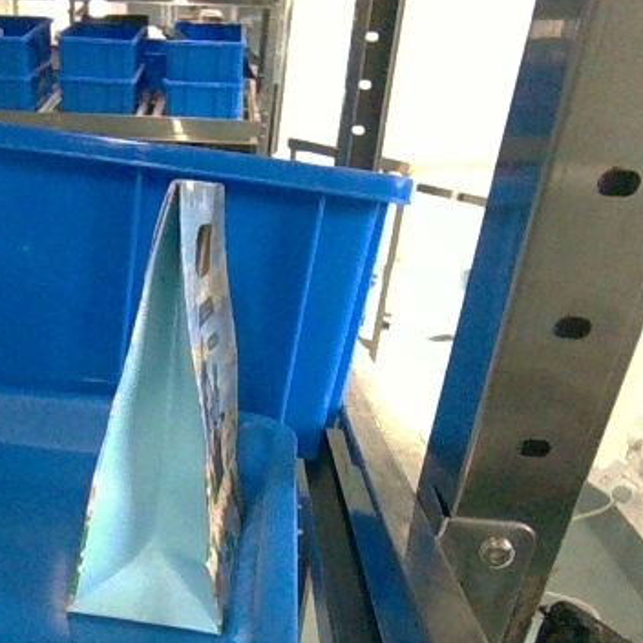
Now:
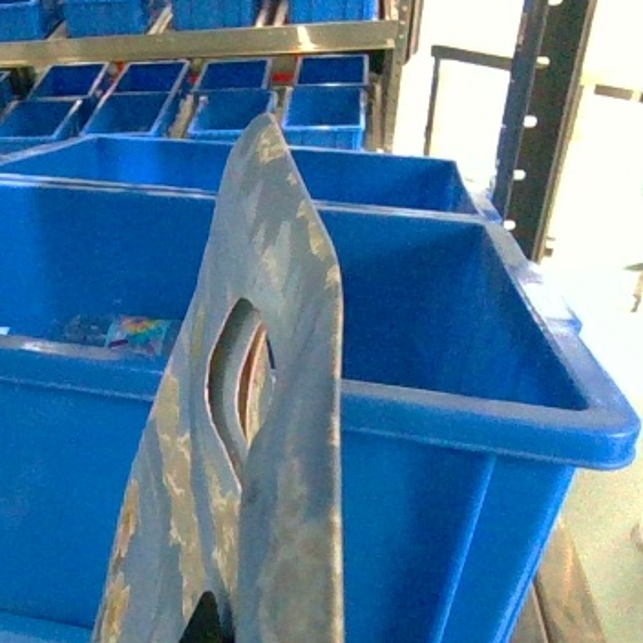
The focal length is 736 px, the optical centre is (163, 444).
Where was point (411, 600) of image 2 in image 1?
[272, 335]
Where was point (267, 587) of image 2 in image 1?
moved
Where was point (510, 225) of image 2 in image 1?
hidden
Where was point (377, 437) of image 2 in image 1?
[246, 189]
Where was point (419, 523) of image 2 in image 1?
[276, 263]
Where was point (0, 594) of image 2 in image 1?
out of view
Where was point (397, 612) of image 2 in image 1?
[262, 348]
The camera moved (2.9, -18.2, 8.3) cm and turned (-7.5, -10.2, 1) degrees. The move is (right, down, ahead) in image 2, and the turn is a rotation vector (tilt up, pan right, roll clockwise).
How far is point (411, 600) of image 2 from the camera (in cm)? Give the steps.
In image 1: (272, 335)
Lens distortion: small
With the camera's turn undone = (272, 335) rotated by (7.5, 10.2, -1) degrees = (414, 223)
Disparity in y = 223 - 600 = -377 px
Pixels from centre = 223 - 444 = -221 px
Depth = (focal length × move down - pixels from centre × move ahead) / disparity = (736 × (-18.2) - (-221) × 8.3) / (-377) = (-13395.2 - (-1834.3)) / (-377) = -11560.9 / (-377) = 30.7 cm
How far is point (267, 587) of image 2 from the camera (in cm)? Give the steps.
In image 1: it moved, so can't triangulate
Estimated depth ≈ 7.2 cm
